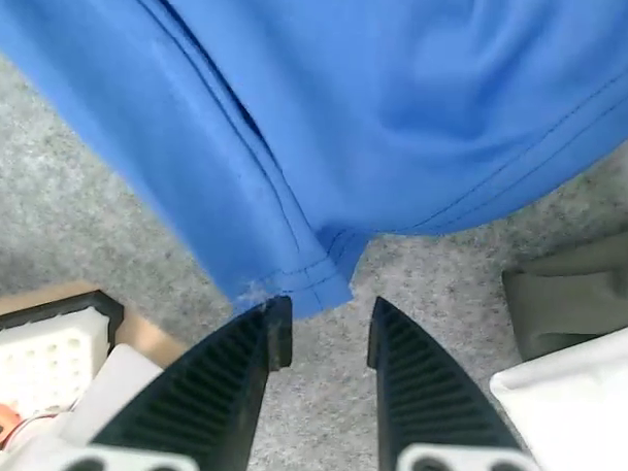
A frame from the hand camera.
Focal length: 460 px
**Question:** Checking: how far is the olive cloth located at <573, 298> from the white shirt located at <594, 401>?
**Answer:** Approximately 34 mm.

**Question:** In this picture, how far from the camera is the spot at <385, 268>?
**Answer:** Approximately 189 mm.

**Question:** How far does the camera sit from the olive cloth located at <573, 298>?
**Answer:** Approximately 159 mm.

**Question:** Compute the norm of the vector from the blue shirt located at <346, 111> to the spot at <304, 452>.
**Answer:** Approximately 177 mm.

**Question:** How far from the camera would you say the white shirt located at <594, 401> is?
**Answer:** Approximately 152 mm.

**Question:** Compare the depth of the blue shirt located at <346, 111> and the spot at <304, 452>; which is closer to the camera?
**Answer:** The blue shirt located at <346, 111>.

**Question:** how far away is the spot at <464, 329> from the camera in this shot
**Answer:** Approximately 201 mm.

